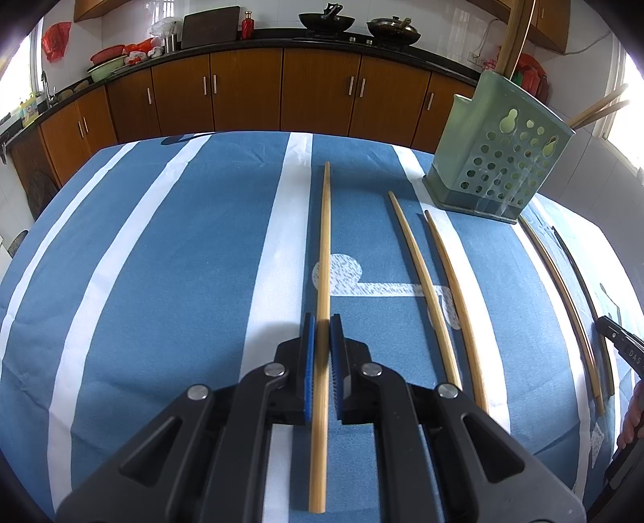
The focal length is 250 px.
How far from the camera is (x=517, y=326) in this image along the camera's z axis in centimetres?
14.1

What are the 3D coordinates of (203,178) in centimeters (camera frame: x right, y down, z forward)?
(-11.2, -7.9, 20.7)

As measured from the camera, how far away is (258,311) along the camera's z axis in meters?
0.13

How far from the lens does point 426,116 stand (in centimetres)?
110.9

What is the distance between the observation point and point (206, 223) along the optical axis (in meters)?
0.17

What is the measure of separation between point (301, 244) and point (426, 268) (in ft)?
0.29

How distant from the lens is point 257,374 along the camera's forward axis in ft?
0.24

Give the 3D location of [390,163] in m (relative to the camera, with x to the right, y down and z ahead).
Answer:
(0.079, -0.113, 0.260)

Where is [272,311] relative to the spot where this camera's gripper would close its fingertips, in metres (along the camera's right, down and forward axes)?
(-0.027, -0.007, 0.003)

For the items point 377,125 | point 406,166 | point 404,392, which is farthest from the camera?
point 377,125

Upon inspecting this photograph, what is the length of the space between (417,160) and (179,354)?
0.32 m

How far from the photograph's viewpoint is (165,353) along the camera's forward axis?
0.11 meters

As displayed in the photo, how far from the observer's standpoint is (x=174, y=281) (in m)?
0.14

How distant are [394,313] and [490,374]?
78mm

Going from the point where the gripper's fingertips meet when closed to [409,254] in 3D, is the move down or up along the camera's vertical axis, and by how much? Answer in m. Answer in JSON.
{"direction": "up", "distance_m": 0.041}

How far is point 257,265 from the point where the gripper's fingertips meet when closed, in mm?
56

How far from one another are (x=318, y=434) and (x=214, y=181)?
8.37 inches

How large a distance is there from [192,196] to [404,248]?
18.0 cm

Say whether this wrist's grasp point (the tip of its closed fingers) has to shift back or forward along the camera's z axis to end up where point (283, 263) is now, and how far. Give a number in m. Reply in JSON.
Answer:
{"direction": "forward", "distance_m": 0.024}

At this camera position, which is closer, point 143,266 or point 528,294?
point 143,266

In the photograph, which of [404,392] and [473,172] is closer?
[404,392]

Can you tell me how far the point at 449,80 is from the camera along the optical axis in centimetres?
91.5

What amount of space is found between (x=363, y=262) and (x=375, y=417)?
4.36 inches

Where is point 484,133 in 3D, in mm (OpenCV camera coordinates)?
(135, -106, 151)

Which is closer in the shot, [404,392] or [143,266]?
[404,392]

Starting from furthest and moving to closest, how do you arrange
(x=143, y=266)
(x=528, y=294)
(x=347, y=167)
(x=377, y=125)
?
(x=377, y=125) → (x=347, y=167) → (x=528, y=294) → (x=143, y=266)

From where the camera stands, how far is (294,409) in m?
0.06
